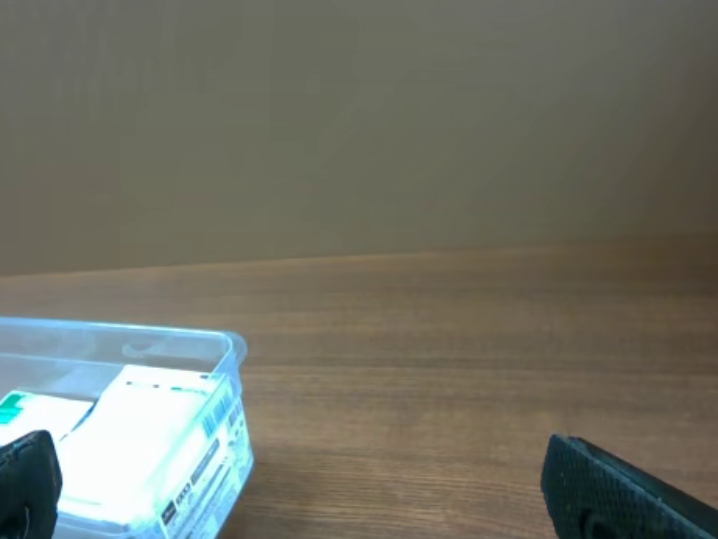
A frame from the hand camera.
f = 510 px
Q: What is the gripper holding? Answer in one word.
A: Nothing
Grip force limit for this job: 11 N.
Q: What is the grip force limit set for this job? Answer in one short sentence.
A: The grip force limit is 11 N.
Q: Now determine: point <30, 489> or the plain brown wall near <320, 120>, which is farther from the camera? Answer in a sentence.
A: The plain brown wall near <320, 120> is farther.
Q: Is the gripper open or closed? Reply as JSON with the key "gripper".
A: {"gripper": "open"}
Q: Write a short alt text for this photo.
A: A clear plastic bin with white packages inside sits on a brown wood-grain surface in front of a plain wall, with dark gripper fingers at the edges.
